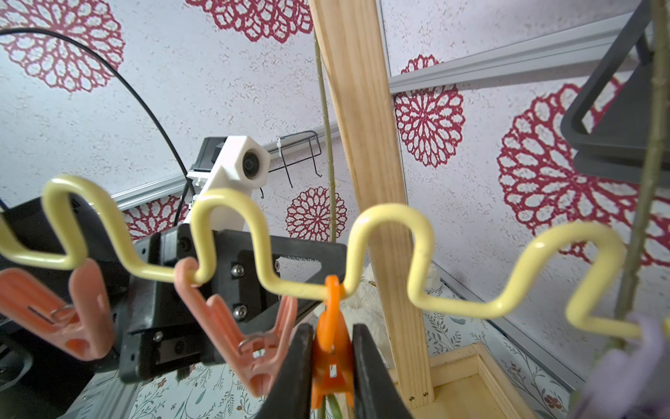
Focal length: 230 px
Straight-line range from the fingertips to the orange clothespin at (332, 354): 12 mm.
